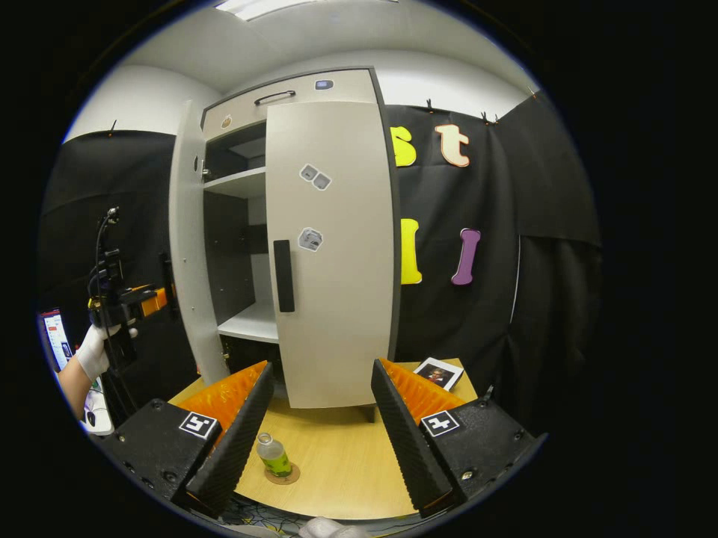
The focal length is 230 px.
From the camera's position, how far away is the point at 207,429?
0.155 feet

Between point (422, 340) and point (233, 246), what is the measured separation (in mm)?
990

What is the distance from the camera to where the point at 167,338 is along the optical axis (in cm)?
66.9

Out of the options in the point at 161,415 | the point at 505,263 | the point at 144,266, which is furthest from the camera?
the point at 505,263

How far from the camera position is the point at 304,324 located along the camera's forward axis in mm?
483

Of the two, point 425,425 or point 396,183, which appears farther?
point 396,183

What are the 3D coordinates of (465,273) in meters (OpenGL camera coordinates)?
(0.527, -0.015, -1.010)

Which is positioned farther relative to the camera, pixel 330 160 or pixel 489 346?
pixel 489 346

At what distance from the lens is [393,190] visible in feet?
1.427

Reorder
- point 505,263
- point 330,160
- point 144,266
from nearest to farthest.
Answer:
1. point 330,160
2. point 144,266
3. point 505,263

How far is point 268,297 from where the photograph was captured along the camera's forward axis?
80.5 cm

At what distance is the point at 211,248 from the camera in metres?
0.543

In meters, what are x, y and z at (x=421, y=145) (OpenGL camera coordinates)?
(0.348, 0.700, -0.914)

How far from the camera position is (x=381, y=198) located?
0.437m

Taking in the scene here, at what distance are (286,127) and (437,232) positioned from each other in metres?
0.801

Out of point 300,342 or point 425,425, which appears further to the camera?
point 300,342

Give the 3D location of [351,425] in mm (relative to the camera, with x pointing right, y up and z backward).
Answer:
(5, -540, -532)

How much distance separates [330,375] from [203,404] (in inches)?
19.17

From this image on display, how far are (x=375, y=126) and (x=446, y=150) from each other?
73.7cm

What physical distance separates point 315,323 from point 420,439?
0.446m

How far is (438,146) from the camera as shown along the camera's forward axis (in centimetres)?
90.7

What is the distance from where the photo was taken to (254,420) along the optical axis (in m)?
0.083

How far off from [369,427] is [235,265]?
29.23 inches
